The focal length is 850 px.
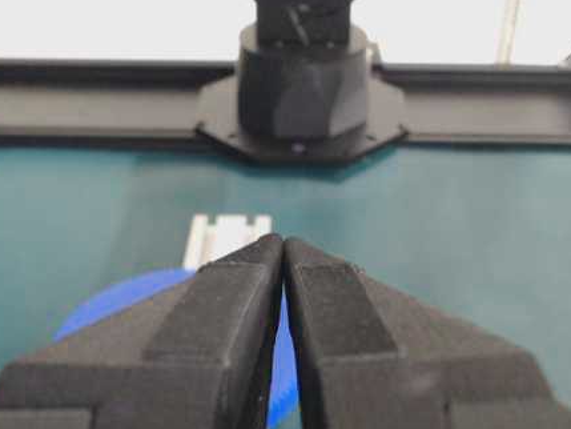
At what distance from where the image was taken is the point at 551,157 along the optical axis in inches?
32.60

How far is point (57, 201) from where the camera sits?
752mm

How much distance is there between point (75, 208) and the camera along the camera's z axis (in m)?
0.743

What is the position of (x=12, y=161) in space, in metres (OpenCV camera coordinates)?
(-0.261, -0.050, 0.818)

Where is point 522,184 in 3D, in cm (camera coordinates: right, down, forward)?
(22.0, -2.8, 78.2)

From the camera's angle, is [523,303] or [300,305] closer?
[300,305]

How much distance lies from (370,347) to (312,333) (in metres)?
0.011

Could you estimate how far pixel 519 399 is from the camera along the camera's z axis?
0.086 m

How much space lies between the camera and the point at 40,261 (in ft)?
2.210

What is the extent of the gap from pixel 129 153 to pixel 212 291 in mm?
725

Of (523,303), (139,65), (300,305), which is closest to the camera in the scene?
(300,305)

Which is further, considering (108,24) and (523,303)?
(108,24)

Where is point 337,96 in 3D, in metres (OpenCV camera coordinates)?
(0.049, -0.111, 0.798)

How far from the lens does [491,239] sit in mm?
704

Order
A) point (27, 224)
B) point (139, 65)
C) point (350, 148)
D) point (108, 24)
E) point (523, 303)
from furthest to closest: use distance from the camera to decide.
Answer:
point (108, 24)
point (139, 65)
point (350, 148)
point (27, 224)
point (523, 303)

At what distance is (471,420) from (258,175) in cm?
71.6

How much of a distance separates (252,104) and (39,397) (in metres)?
0.737

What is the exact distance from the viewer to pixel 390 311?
0.374 ft

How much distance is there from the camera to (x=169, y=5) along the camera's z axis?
3.655ft

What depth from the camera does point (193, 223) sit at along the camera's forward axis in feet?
2.365

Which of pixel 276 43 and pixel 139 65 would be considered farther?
pixel 139 65

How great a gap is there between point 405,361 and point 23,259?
0.622 meters

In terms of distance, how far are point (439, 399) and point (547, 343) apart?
53.6 centimetres
